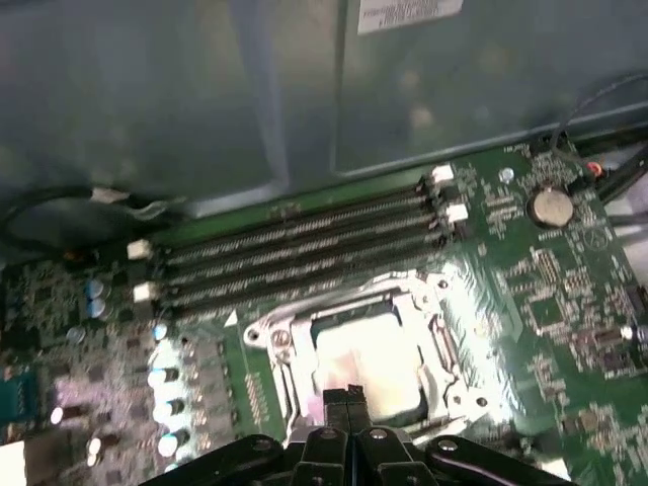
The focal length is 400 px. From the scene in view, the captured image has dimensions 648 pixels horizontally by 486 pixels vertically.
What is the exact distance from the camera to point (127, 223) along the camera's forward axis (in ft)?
0.618

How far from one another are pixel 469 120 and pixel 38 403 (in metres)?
0.234

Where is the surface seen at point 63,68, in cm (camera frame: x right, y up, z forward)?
(-6.5, 4.5, 10.0)

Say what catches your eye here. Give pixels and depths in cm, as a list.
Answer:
- socket (278, 354): 18.4 cm
- motherboard (547, 273): 19.8 cm

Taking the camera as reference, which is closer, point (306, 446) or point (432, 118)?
point (306, 446)

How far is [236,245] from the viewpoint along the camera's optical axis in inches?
7.81

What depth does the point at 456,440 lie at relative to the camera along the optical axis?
0.359ft

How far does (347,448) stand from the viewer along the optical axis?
4.19 inches

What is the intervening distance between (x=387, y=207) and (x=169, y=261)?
0.111 metres

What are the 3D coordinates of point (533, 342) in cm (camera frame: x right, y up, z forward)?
(10.1, -4.6, 19.0)

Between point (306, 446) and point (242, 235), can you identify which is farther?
point (242, 235)

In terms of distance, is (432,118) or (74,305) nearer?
(432,118)

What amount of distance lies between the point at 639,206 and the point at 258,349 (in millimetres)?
224

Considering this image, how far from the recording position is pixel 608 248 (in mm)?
202

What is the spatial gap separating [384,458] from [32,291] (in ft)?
0.611

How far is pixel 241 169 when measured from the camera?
0.573ft

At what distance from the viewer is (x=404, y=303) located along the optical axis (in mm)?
187

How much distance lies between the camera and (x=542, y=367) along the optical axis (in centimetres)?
18.7
